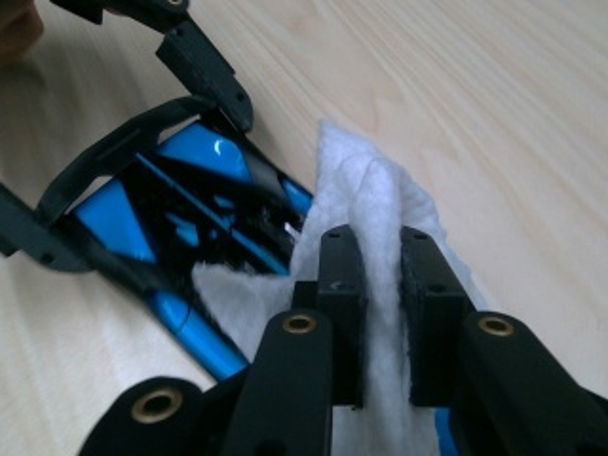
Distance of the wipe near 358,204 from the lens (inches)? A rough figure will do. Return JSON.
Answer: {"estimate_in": 4}
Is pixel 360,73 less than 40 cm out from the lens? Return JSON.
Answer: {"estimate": true}
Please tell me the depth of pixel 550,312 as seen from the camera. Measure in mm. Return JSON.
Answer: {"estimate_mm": 138}
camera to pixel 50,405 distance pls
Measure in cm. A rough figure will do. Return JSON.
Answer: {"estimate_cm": 13}
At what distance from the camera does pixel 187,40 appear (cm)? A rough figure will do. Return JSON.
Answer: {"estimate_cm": 14}
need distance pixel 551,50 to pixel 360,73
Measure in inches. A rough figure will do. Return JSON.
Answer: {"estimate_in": 4}
